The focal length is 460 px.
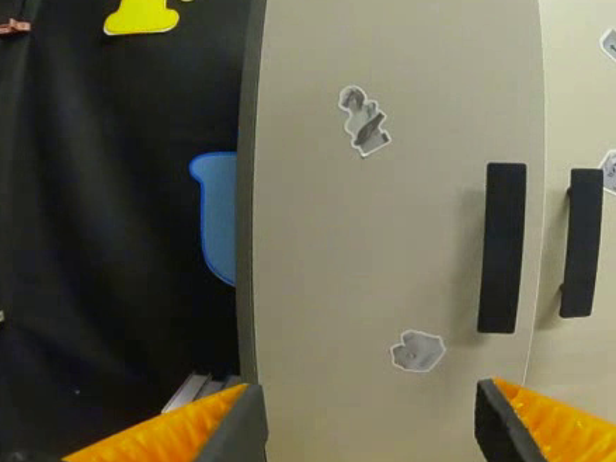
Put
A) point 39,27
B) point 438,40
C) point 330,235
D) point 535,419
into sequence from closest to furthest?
point 535,419 → point 438,40 → point 330,235 → point 39,27

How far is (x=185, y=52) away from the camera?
881 millimetres

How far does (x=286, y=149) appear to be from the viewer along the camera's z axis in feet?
1.264

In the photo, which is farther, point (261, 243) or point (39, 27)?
point (39, 27)

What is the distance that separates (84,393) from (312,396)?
84.5cm

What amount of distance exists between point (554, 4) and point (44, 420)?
4.367 feet

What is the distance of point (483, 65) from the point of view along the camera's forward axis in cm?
29.0

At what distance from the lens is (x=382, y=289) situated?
1.165 feet

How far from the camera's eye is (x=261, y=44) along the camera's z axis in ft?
1.272

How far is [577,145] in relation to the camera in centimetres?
33.9

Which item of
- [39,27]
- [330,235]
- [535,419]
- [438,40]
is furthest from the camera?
[39,27]

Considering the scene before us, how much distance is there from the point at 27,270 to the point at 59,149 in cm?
31.4

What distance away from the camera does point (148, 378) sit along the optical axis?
973mm

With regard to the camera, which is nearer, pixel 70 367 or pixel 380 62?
pixel 380 62

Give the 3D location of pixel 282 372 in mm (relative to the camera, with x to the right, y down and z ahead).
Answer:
(-27, 153, 409)

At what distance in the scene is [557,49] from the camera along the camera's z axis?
33.1 centimetres

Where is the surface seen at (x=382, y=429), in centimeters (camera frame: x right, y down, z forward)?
(6.1, 21.0, 37.6)

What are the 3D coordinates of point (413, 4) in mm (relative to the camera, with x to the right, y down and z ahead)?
(80, -205, 310)

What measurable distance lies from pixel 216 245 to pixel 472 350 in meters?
0.681

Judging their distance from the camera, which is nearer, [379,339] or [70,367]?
[379,339]

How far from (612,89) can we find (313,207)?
12.03 inches

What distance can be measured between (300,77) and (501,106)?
0.577 feet

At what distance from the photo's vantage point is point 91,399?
96.2 cm
